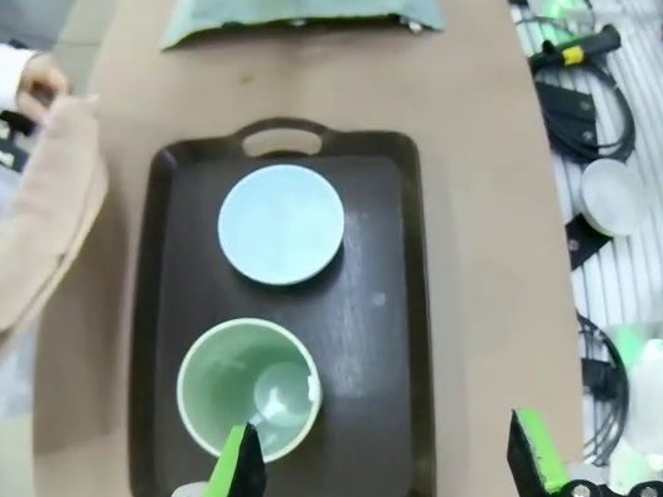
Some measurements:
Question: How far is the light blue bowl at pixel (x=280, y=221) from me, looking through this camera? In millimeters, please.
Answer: 406 millimetres

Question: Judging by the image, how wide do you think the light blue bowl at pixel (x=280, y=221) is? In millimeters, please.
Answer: 115 millimetres

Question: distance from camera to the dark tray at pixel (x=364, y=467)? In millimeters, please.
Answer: 401 millimetres

